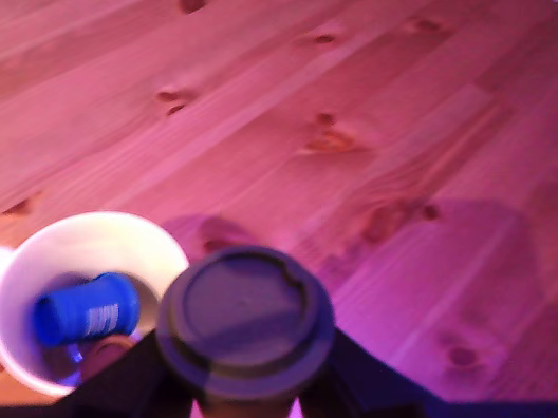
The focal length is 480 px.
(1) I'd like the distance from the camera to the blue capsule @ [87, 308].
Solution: Roughly 22.3 centimetres.
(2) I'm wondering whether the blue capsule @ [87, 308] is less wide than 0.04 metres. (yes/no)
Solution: Yes
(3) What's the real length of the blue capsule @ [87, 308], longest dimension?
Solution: Maybe 4.9 centimetres.
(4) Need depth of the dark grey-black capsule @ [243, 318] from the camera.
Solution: The depth is 8.6 centimetres.
